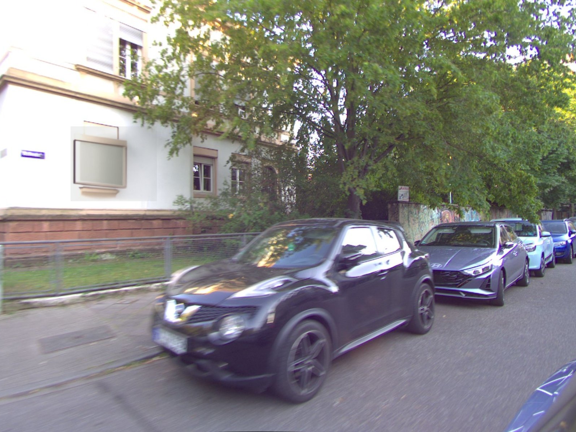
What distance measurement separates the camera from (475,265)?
663cm

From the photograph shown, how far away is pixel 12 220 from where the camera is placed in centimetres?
874

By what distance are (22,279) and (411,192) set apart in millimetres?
13911

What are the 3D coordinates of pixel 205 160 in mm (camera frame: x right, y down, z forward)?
(-3500, -2251, 14902)

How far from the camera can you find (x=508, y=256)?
698cm

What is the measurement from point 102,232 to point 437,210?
1422 cm

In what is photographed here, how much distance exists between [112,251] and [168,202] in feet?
8.50

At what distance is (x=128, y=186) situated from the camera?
11634 mm

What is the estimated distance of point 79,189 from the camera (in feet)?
33.3

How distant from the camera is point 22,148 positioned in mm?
8994

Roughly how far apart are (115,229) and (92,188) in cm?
139

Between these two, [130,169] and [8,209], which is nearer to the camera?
[8,209]

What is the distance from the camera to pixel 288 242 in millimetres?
4113

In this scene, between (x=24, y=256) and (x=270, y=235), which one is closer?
(x=270, y=235)

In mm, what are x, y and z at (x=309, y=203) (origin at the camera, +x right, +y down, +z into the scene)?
(745, -430, 12930)

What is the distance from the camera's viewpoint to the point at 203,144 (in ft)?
47.8

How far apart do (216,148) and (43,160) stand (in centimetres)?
691

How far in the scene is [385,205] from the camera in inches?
631

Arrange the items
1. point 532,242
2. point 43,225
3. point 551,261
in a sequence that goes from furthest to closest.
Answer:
1. point 551,261
2. point 532,242
3. point 43,225

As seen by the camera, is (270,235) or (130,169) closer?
(270,235)

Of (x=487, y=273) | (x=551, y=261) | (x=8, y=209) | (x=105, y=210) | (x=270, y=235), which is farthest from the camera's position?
(x=551, y=261)

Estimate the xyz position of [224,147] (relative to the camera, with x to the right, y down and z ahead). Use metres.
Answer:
(-2.78, -2.90, 15.47)

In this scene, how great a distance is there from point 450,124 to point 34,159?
38.1 ft
